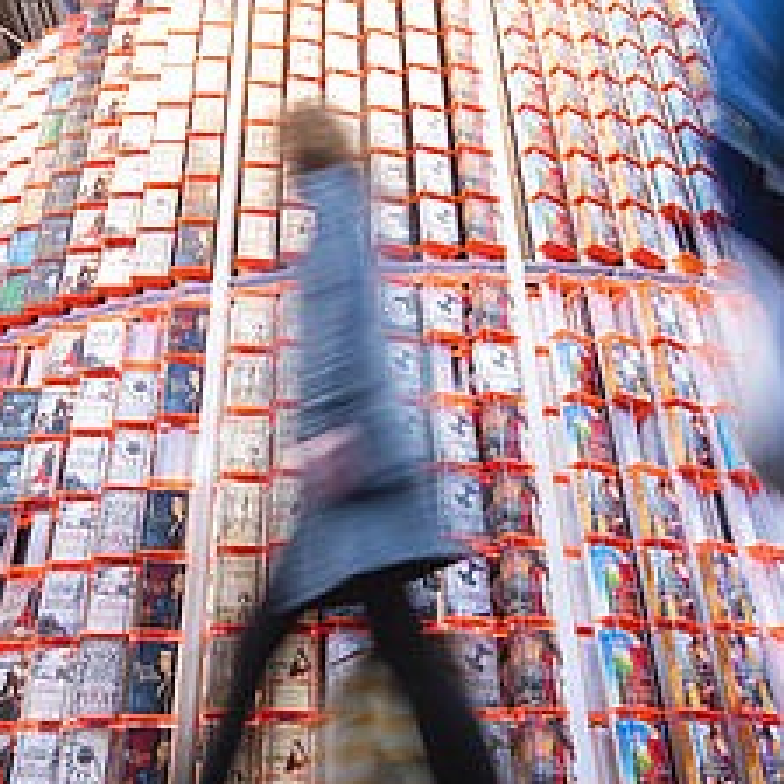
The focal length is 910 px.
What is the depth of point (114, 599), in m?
2.832
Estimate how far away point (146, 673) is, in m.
2.715
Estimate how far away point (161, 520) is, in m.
2.922
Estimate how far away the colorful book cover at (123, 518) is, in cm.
293.9
